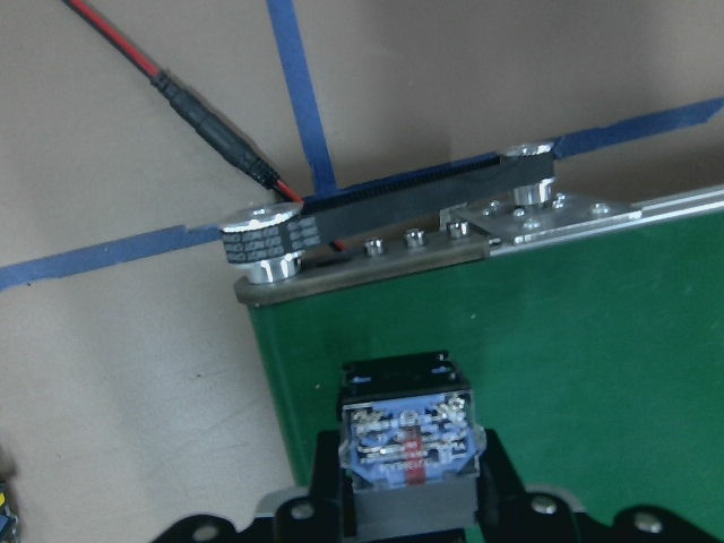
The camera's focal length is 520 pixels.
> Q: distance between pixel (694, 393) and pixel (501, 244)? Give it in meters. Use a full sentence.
The distance separating pixel (694, 393) and pixel (501, 244) is roughly 0.097 m.
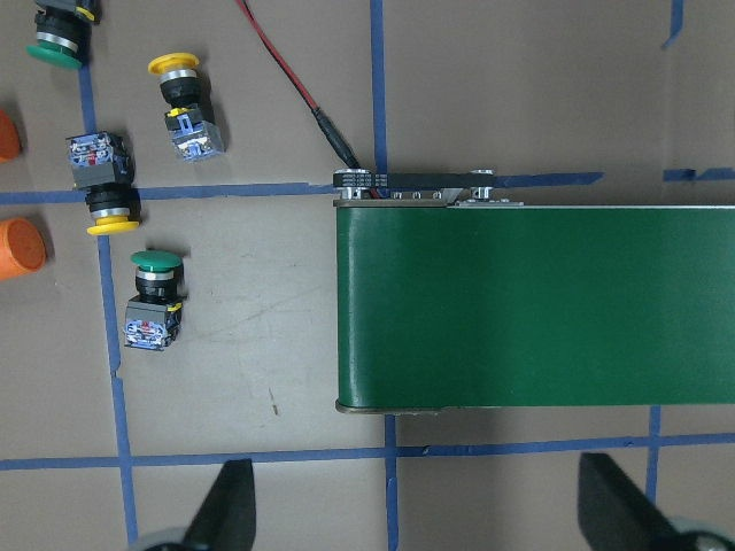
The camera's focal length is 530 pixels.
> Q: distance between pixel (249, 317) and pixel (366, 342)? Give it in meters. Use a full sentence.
The distance separating pixel (249, 317) and pixel (366, 342) is roughly 0.127 m.
